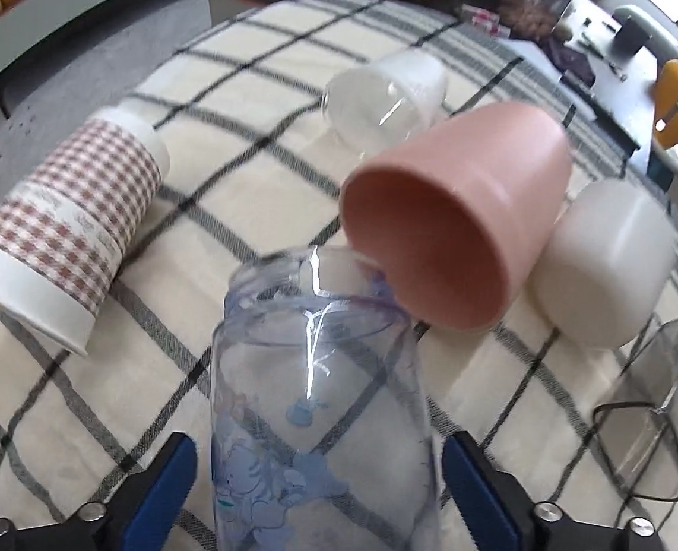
(1) is the surface at x=286, y=234 closer than 0.09 m to the camera
Reply YES or NO.
Solution: NO
(2) Tell me how far into the scene the surface at x=568, y=411 sits, measured from the camera.
Solution: 0.152 m
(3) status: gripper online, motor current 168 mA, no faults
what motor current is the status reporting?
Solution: The reported motor current is 168 mA.
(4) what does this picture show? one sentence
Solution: A gripper's view of assorted cups and clear containers on a table with a cream and black checked cloth.
(5) I'd like the distance from the camera to the white cup near x=604, y=264.
Solution: 0.123 m
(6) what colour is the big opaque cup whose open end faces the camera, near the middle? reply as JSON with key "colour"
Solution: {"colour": "pink"}
(7) what depth is the surface at x=278, y=212 at
Solution: 0.167 m
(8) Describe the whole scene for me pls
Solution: Several cups and clear containers lie on a table covered with a checked cloth. A clear bluish container with a cartoon print is between the gripper fingers, with a pink cup, whitish cups and a gingham-patterned paper cup around it. Part of the floor and a cluttered surface show in the background.
